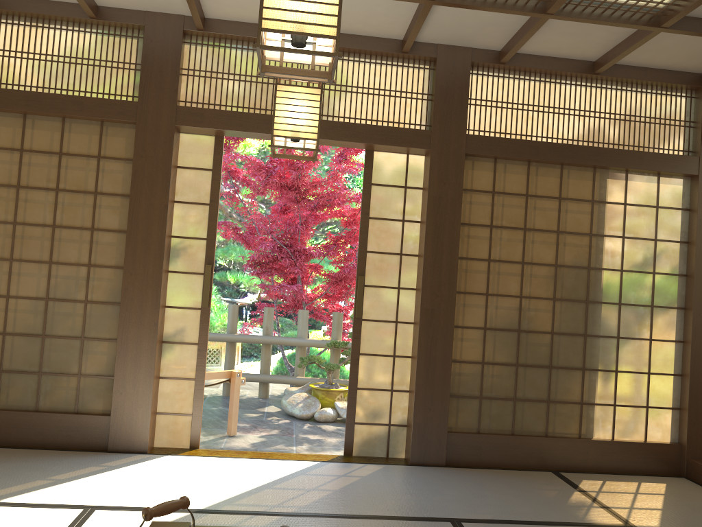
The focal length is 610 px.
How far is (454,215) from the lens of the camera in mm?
4338

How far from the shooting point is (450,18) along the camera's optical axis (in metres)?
3.97

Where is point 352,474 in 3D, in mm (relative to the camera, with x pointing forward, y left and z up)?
(3916, -7, -1358)

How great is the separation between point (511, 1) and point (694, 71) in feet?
6.16

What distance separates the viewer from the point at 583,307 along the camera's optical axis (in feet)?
14.8

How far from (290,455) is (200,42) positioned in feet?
9.77

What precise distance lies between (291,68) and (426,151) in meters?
2.80

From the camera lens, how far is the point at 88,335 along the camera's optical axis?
13.6 feet

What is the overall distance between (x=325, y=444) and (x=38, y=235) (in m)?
2.70

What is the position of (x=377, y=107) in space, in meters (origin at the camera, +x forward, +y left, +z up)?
(4.40, -0.19, 1.13)

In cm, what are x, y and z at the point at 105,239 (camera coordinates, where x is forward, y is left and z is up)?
(418, 169, 16)

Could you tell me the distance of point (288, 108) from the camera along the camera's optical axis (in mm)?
2794

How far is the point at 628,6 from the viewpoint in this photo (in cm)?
364

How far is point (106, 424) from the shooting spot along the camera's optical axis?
4094mm

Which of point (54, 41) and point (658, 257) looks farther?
point (658, 257)

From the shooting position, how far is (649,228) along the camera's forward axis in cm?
458

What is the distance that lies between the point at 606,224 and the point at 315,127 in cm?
273

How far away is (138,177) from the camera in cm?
413

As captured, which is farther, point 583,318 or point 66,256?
point 583,318

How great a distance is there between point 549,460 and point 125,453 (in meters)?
2.95

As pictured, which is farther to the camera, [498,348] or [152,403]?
[498,348]
